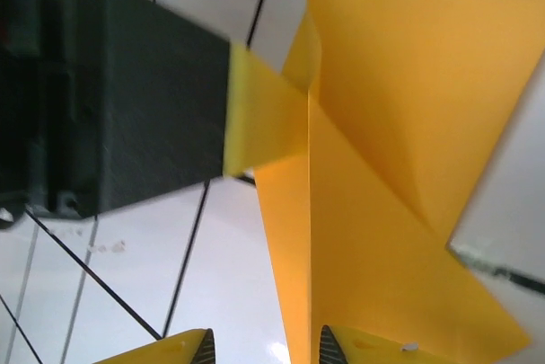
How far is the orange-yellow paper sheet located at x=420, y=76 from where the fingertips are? About 10.1 cm straight-line.
